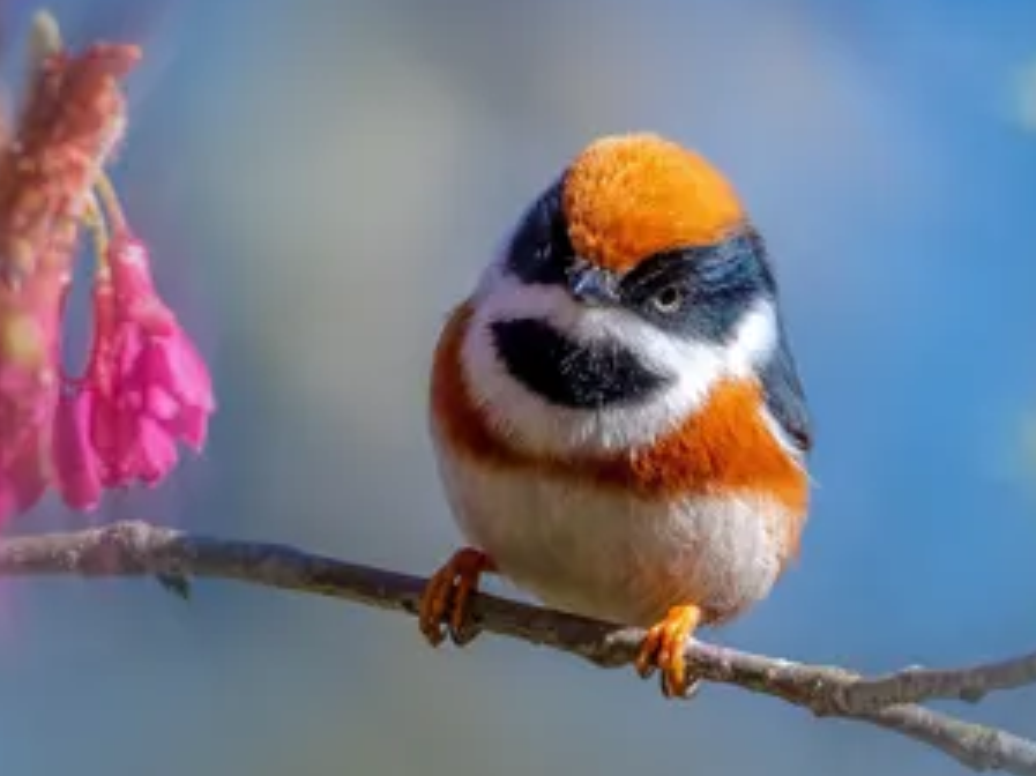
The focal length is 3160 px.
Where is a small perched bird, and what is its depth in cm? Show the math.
Location: (621, 407)
Endpoints: (635, 670), (642, 136)
Size in pixels = √((642 - 635)² + (670 - 136)²) = 534 px
Real size ≈ 6.1 cm
Depth = focal length × real size / size in pixels = 3160 × 6.1 / 534 = 36.1 cm
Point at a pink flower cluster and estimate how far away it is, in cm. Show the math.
Location: (19, 320)
Endpoints: (29, 507), (64, 53)
Size in pixels = √((64 - 29)² + (507 - 53)²) = 455 px
Real size ≈ 5.0 cm
Depth = focal length × real size / size in pixels = 3160 × 5.0 / 455 = 34.7 cm
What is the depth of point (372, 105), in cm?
37.5
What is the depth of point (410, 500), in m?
0.395
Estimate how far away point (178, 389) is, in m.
0.352
